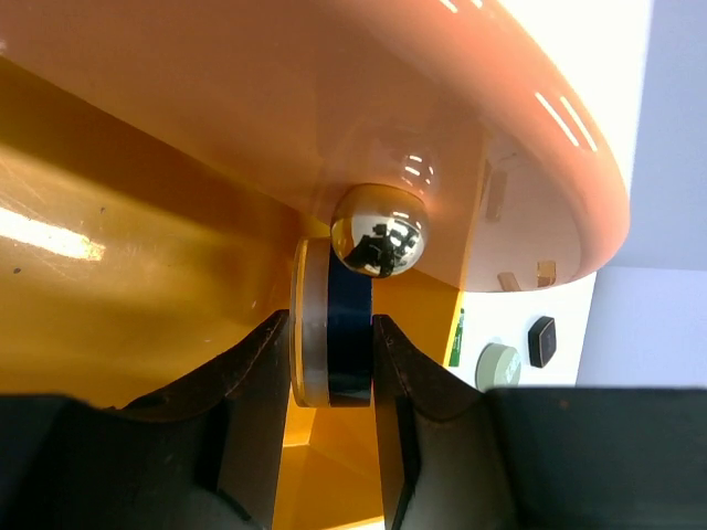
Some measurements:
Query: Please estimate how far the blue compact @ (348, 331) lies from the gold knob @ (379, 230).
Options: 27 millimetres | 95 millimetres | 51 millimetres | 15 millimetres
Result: 51 millimetres
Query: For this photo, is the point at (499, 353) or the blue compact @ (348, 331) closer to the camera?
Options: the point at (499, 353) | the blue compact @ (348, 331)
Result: the blue compact @ (348, 331)
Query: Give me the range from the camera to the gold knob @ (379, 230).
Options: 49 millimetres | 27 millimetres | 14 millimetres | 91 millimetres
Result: 91 millimetres
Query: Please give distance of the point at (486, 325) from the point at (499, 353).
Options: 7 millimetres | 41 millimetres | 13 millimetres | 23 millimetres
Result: 41 millimetres
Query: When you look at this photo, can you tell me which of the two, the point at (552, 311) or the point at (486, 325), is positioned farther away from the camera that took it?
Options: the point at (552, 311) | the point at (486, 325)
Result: the point at (552, 311)
